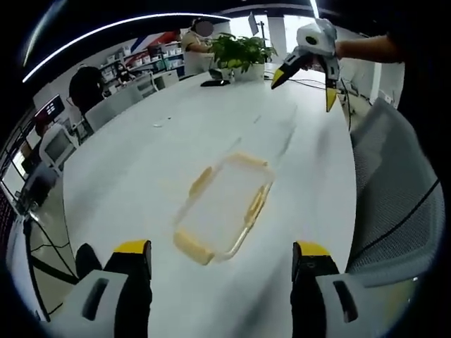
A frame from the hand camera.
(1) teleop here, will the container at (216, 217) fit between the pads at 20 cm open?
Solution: Yes.
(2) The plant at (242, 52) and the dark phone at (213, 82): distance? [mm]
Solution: 250 mm.
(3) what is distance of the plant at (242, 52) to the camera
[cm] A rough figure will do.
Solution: 61 cm.
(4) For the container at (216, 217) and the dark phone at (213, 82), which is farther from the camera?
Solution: The dark phone.
